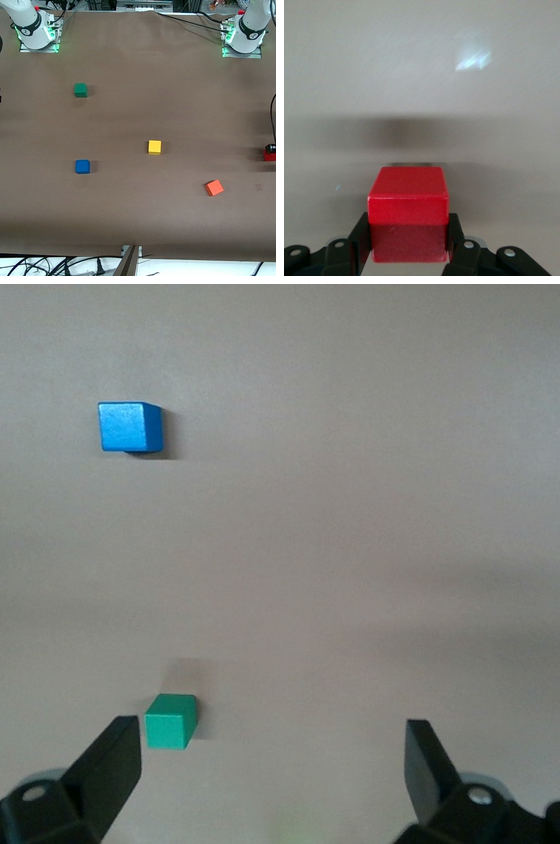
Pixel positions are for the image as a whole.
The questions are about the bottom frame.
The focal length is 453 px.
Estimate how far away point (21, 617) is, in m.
0.582
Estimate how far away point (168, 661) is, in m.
0.585
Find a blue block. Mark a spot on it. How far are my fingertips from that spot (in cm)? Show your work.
Where the fingertips would meet: at (277, 730), depth ≈ 16.4 cm
Blue block: at (129, 427), depth ≈ 47.2 cm
Forward = object depth - fingertip depth = 47.2 - 16.4 = 30.8 cm
Right of the fingertips ≈ -17.7 cm
Down from the fingertips ≈ -20.4 cm
Straight-line distance = sqrt(forward^2 + right^2 + down^2) = sqrt(30.8^2 + (-17.7)^2 + (-20.4)^2) = 41.0 cm
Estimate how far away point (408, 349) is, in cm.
48.8
